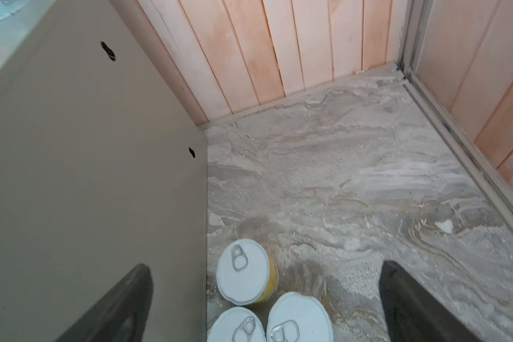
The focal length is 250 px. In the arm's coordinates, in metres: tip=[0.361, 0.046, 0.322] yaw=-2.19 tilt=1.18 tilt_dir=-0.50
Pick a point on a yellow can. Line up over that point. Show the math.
Yellow can: at (248, 276)
Where the gripper would land: (323, 329)
Gap right in the picture ~ -0.089 m
Gap up in the picture ~ 0.056 m
Picture right, in the arm's axes = (cos(yaw), sin(yaw)) = (cos(-2.19), sin(-2.19)) = (-0.580, -0.814)
Picture up, in the arm's axes = (-sin(yaw), cos(yaw)) = (0.814, -0.580)
Move = gap right * picture right + gap up * picture up = -0.089 * (-0.580, -0.814) + 0.056 * (0.814, -0.580) = (0.097, 0.040) m
Target = tip + move = (0.361, 0.046) + (0.097, 0.040) = (0.458, 0.086) m
Distance to move = sqrt(0.097**2 + 0.040**2) = 0.105 m
Lined up before moving (within 0.02 m)? 0.105 >= 0.02, so no
